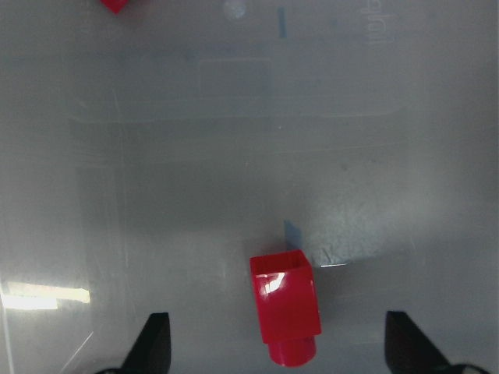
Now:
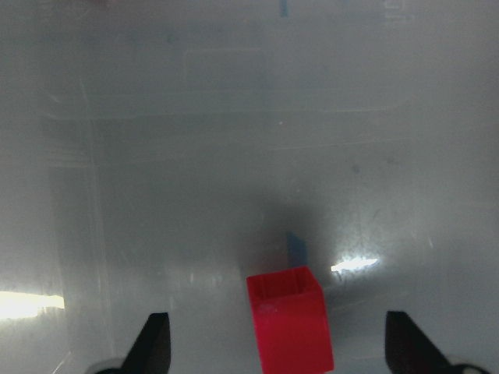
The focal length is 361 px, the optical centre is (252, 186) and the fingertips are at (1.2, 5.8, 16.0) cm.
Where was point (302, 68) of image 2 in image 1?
[299, 81]
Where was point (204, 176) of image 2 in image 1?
[213, 173]
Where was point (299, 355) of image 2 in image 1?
[291, 320]
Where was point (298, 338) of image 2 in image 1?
[291, 305]
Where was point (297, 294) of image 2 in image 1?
[290, 269]
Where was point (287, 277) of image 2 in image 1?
[283, 259]
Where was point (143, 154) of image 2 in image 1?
[160, 154]
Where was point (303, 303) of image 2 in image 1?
[295, 276]
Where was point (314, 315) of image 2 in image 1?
[305, 286]
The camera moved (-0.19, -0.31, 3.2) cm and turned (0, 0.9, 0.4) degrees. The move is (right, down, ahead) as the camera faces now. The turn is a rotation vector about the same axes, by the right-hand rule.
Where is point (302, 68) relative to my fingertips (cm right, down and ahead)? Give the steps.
Same point in image 1: (299, 81)
Lens distortion: small
Without the rotation = (299, 81) rotated by (0, -0.9, -0.4) degrees = (293, 81)
Shift in y = 81 - 68 = 13 px
Pixels from centre = 81 - 186 = -105 px
Depth = (focal length · move down - pixels from centre · move ahead) / shift = (361 · (-0.31) - (-105) · 3.2) / 13 = (-111.91 - (-336)) / 13 = 224.09 / 13 = 17.2 cm
Right of the camera = (x - centre x) · depth / focal length = (302 - 252) · 17.2 / 361 = 2.4 cm
Down from the camera = (y - centre y) · depth / focal length = (68 - 186) · 17.2 / 361 = -5.6 cm
From the fingertips = (right, down, depth) - fingertips = (2.4, -5.6, 17.2) - (1.2, 5.8, 16.0) = (1.2, -11.4, 1.2) cm
Would the fingertips close on that exact spot? no
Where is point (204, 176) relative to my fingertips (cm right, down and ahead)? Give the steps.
Same point in image 1: (213, 173)
Lens distortion: small
Without the rotation = (213, 173) rotated by (0, -0.9, -0.4) degrees = (207, 173)
Shift in x = 207 - 204 = 3 px, too small to triangulate
Depth by eye ≈ 18.0 cm
Right of the camera = (x - centre x) · depth / focal length = (204 - 252) · 18.0 / 361 = -2.4 cm
Down from the camera = (y - centre y) · depth / focal length = (176 - 186) · 18.0 / 361 = -0.5 cm
From the fingertips = (right, down, depth) - fingertips = (-2.4, -0.5, 18.0) - (1.2, 5.8, 16.0) = (-3.6, -6.3, 2.0) cm
Would the fingertips close on that exact spot? no
